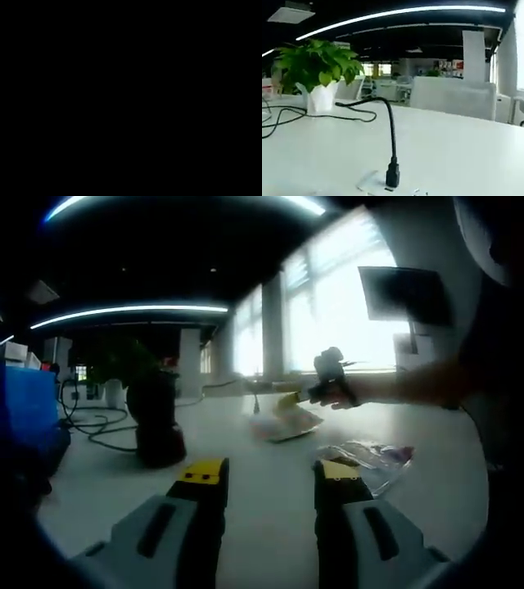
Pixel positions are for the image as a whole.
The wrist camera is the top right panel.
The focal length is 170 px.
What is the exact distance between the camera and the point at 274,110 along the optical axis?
2.174ft

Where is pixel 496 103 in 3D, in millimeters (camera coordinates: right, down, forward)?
(493, 6, 715)

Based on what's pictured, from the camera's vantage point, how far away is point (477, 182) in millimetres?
223

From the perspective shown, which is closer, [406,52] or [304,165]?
[304,165]

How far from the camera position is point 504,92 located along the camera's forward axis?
411.7cm

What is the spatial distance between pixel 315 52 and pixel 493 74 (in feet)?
18.927

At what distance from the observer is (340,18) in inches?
160.01

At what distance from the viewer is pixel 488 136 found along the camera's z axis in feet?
1.445

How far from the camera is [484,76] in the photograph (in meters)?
4.584

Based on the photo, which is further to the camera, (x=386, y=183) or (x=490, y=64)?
(x=490, y=64)

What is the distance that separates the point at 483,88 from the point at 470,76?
440.8 cm

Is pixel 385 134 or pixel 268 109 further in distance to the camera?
pixel 268 109

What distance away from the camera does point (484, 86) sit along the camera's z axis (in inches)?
29.88

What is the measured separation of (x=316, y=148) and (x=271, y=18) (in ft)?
14.153

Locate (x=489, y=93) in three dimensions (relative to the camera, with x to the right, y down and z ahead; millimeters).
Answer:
(468, -37, 739)

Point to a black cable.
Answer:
(393, 143)

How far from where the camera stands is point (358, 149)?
33.2cm

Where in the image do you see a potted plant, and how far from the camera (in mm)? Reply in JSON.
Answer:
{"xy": [314, 69], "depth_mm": 578}

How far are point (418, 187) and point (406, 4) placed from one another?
3.987 metres
